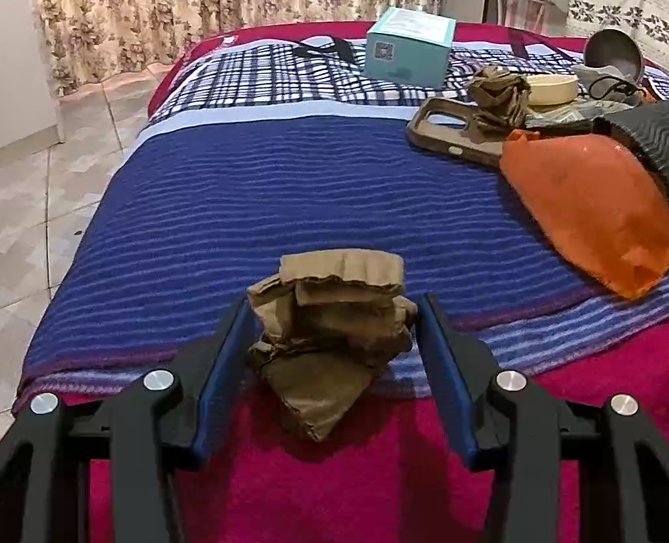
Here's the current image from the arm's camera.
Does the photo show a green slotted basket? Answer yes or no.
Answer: no
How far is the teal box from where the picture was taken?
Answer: 281 millimetres
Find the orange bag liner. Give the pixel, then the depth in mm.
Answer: (593, 209), 159 millimetres
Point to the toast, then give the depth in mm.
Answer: toast not visible
